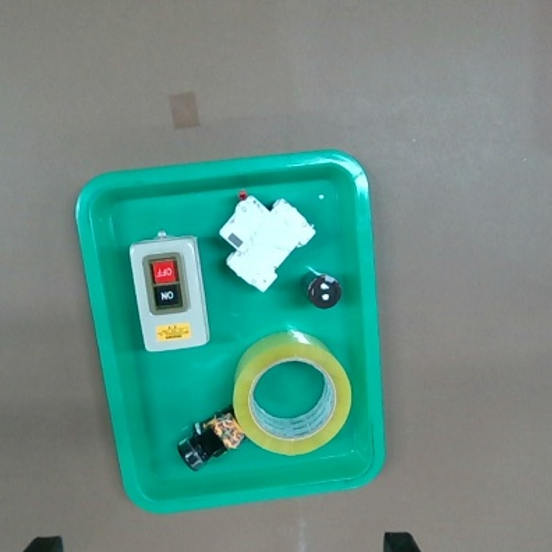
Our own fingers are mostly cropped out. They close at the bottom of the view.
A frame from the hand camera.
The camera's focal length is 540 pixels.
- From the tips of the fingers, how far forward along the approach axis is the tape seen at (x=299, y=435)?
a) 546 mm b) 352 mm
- b) 352 mm
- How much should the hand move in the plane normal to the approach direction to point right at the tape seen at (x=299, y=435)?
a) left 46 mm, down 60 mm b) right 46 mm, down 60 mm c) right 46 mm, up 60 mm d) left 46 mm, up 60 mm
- b) right 46 mm, down 60 mm
